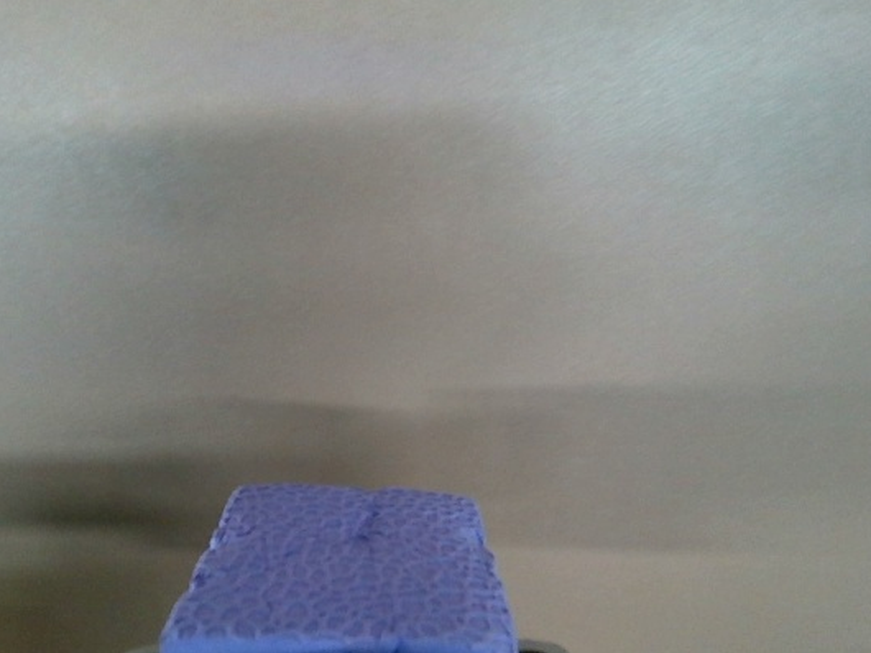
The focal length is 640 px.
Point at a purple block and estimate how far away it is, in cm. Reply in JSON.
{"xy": [339, 629], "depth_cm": 10.6}
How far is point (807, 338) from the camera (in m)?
0.204
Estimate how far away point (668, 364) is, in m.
0.211
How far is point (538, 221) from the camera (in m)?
0.199
